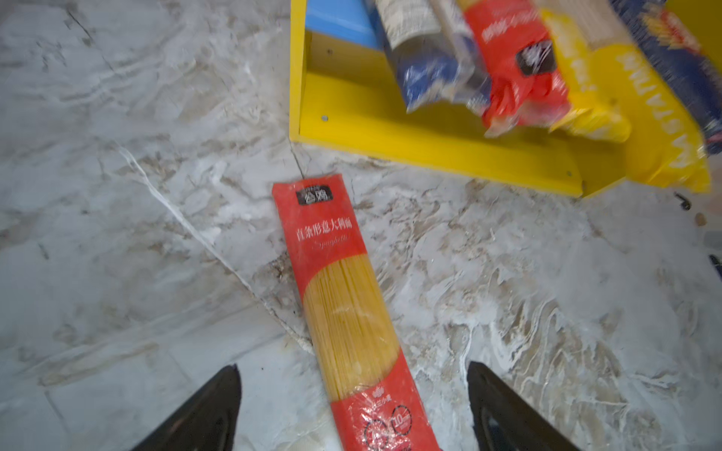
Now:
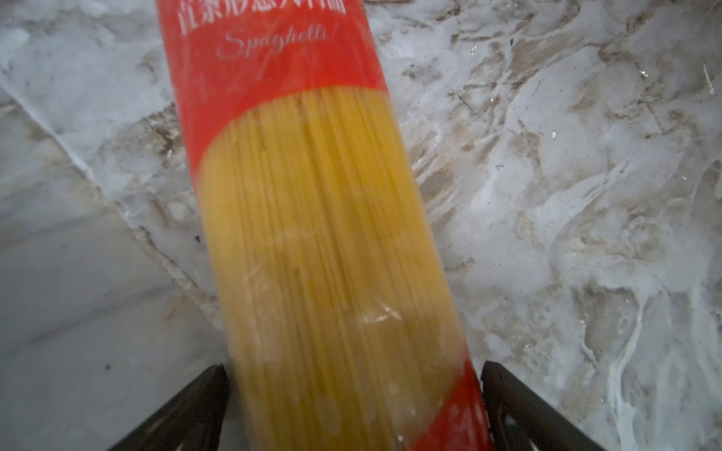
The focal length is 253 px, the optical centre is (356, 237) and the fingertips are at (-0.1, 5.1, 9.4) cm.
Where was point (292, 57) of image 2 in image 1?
[337, 247]
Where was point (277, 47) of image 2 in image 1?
[332, 244]
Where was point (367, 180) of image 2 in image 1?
[364, 288]
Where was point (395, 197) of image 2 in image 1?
[374, 294]
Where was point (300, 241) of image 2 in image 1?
[344, 311]
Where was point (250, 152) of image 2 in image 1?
[325, 281]
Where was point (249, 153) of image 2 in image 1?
[324, 281]
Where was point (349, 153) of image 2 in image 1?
[357, 279]
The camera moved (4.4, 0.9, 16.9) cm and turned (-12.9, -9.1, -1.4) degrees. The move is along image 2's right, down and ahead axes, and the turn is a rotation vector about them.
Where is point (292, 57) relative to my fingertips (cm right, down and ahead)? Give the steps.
Match in image 1: (337, 247)
Lens distortion: small, but non-square pixels can throw off triangulation
Estimated depth: about 8.6 cm
Right of the camera: about -2.2 cm
Down from the camera: about -5.7 cm
From the fingertips = (right, down, depth) - fingertips = (-2.2, -5.7, 8.6) - (-0.1, 5.1, 9.4) = (-2.1, -10.8, -0.8) cm
Between the fingers? no
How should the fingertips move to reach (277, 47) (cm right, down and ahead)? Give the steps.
Match in image 1: (332, 244)
Lens distortion: small, but non-square pixels can throw off triangulation
Estimated depth: about 8.6 cm
Right of the camera: about -2.7 cm
Down from the camera: about -6.0 cm
From the fingertips = (right, down, depth) - fingertips = (-2.7, -6.0, 8.6) - (-0.1, 5.1, 9.4) = (-2.6, -11.1, -0.8) cm
Between the fingers? no
